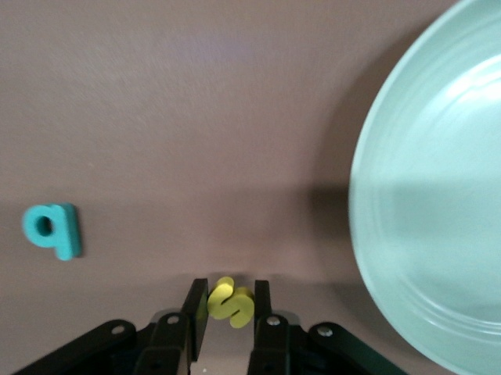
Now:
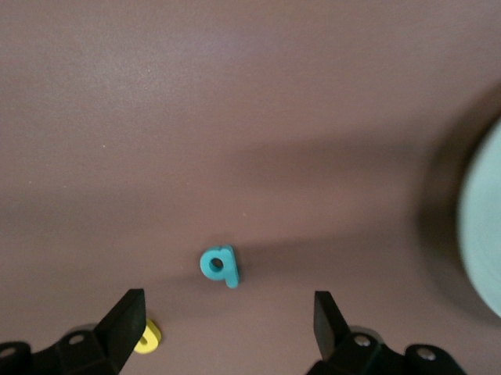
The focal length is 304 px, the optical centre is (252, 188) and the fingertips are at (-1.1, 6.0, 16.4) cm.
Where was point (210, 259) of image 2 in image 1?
[37, 216]
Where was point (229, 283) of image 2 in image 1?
[60, 253]
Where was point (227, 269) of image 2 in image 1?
[59, 234]
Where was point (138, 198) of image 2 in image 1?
out of view
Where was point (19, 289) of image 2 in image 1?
out of view
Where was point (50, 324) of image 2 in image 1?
out of view
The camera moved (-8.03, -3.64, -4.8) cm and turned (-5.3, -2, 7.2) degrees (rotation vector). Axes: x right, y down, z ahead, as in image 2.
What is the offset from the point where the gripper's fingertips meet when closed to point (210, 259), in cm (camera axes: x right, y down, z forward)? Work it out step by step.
Match in image 1: (37, 216)
Lens distortion: small
With the camera's turn undone = (37, 216) rotated by (5.3, 2, -7.2) degrees = (57, 213)
Disparity in x = 57 - 210 = -153 px
Pixels from centre = 57 - 252 = -195 px
Depth = (focal length · move right - pixels from centre · move ahead) / disparity = (304 · (-8.03) - (-195) · (-4.8)) / (-153) = (-2441.12 - 936) / (-153) = -3377.12 / (-153) = 22.1 cm
Right of the camera = (x - centre x) · depth / focal length = (210 - 252) · 22.1 / 304 = -3.1 cm
Down from the camera = (y - centre y) · depth / focal length = (259 - 188) · 22.1 / 304 = 5.2 cm
From the fingertips = (right, down, depth) - fingertips = (-3.1, 5.2, 22.1) - (-1.1, 6.0, 16.4) = (-2.0, -0.8, 5.7) cm
If I closed now, would that point be between the fingertips? no
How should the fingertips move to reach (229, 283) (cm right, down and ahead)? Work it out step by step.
Match in image 1: (60, 253)
Lens distortion: small
With the camera's turn undone = (60, 253) rotated by (5.3, 2, -7.2) degrees = (85, 245)
Disparity in x = 85 - 229 = -144 px
Pixels from centre = 85 - 252 = -167 px
Depth = (focal length · move right - pixels from centre · move ahead) / disparity = (304 · (-8.03) - (-167) · (-4.8)) / (-144) = (-2441.12 - 801.6) / (-144) = -3242.72 / (-144) = 22.5 cm
Right of the camera = (x - centre x) · depth / focal length = (229 - 252) · 22.5 / 304 = -1.7 cm
Down from the camera = (y - centre y) · depth / focal length = (283 - 188) · 22.5 / 304 = 7.0 cm
From the fingertips = (right, down, depth) - fingertips = (-1.7, 7.0, 22.5) - (-1.1, 6.0, 16.4) = (-0.6, 1.0, 6.1) cm
If I closed now, would that point be between the fingertips? no
